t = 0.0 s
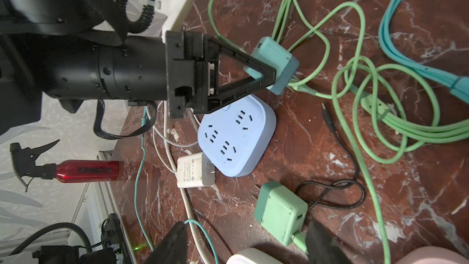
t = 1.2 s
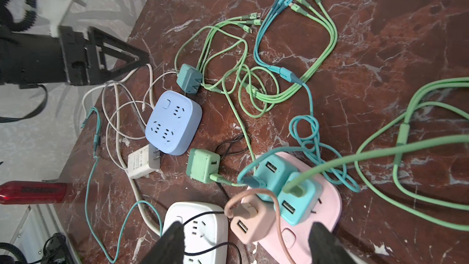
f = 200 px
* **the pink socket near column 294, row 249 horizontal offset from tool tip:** right by 5 cm
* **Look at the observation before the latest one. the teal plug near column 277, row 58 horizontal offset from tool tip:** right by 4 cm
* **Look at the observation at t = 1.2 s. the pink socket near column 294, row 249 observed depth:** 21 cm
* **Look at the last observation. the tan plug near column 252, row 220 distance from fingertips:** 11 cm
